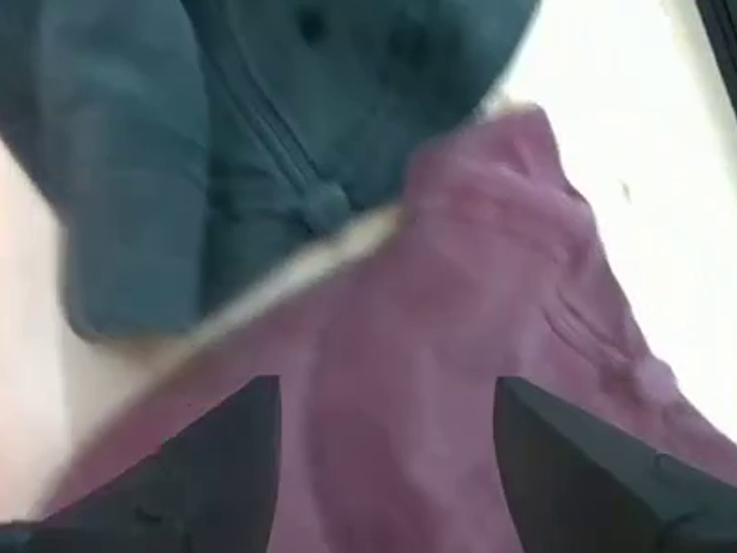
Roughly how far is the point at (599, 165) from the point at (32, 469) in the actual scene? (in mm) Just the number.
228
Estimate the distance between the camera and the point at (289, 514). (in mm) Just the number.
162
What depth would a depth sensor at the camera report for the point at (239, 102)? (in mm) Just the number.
209
